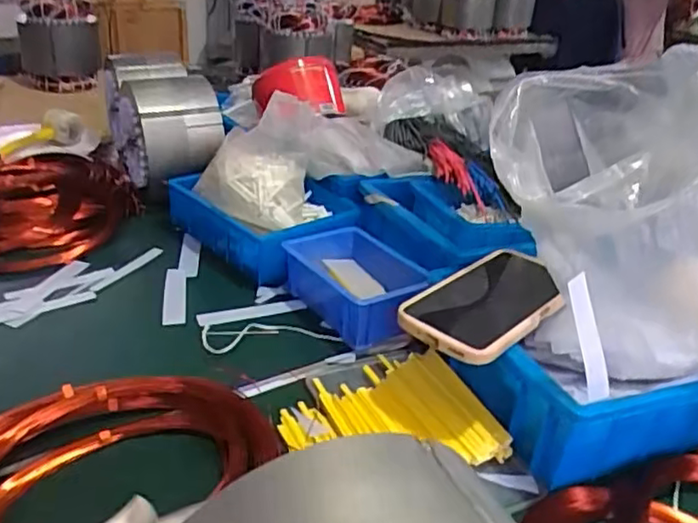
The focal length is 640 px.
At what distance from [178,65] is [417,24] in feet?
4.82

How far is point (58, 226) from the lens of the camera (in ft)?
2.52

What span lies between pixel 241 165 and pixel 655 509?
1.683 ft

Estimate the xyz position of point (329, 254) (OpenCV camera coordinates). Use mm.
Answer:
(-22, -8, 712)

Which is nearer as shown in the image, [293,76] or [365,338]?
[365,338]

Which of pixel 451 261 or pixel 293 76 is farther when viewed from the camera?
pixel 293 76

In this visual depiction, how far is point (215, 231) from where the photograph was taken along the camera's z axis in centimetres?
77.1

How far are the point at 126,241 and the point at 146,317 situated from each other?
157 millimetres

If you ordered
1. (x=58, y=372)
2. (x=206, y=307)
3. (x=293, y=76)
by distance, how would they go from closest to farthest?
(x=58, y=372) < (x=206, y=307) < (x=293, y=76)

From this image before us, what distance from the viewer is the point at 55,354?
58.7 centimetres

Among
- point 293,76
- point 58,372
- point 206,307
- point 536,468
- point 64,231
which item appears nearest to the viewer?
point 536,468

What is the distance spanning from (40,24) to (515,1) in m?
1.44

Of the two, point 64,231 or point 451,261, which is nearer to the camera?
point 451,261

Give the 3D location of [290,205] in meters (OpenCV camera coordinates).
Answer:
(-0.067, -0.064, 0.732)

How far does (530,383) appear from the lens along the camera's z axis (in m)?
0.46

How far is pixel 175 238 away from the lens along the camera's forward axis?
77.8cm

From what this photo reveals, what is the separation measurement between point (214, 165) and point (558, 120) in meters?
0.37

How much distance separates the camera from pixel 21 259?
2.309ft

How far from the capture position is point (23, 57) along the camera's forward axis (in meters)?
1.44

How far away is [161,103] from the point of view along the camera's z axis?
2.629 feet

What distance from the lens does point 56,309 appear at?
61.5 cm

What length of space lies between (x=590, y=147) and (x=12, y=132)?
0.88 meters

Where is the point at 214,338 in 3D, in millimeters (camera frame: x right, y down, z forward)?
(-126, 72, 598)
